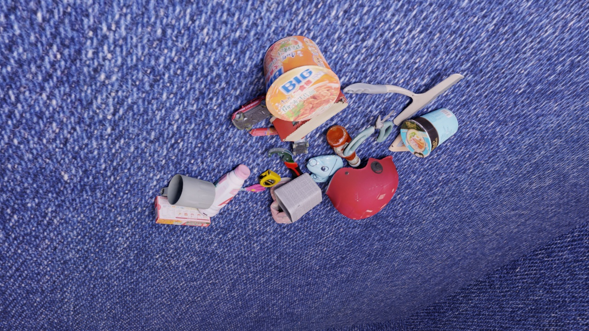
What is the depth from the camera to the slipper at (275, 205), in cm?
135.9
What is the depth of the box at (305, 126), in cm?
97.0
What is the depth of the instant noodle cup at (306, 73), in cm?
85.4
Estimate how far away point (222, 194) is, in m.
1.155
